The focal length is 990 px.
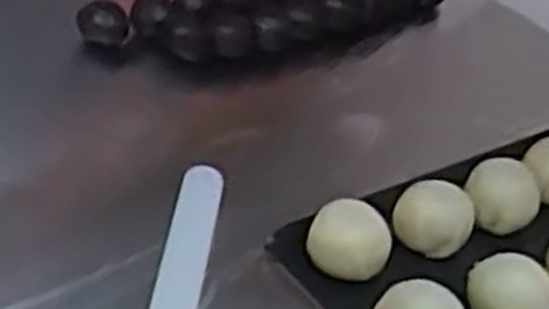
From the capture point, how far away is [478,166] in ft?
2.28

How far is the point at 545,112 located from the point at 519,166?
14.7 cm

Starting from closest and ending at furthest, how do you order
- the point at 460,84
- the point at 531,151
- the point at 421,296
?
the point at 421,296
the point at 531,151
the point at 460,84

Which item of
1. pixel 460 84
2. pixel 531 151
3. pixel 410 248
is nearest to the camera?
pixel 410 248

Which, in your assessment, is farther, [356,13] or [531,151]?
[356,13]

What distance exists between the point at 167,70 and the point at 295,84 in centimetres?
10.4

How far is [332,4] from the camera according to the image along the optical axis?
0.85 meters

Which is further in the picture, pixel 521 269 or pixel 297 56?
pixel 297 56

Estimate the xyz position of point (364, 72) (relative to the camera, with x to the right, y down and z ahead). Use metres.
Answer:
(0.074, -0.069, 0.839)

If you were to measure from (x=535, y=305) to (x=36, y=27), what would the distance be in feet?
1.57

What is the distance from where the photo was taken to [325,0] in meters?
0.85

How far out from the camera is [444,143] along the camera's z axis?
0.75 meters

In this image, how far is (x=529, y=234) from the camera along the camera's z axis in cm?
69.8

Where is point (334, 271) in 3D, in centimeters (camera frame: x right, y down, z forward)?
(3.7, 7.2, 62.3)

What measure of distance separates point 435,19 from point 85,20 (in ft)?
1.10

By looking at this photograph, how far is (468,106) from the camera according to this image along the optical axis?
0.79 metres

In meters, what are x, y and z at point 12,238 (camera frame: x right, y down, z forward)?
(-0.232, 0.074, 0.866)

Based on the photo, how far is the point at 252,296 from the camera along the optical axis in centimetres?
60.4

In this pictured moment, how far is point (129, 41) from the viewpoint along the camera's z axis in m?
0.80

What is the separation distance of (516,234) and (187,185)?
0.22m

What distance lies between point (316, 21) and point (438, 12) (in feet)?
0.46

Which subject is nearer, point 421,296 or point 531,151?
point 421,296

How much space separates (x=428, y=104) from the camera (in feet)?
2.62
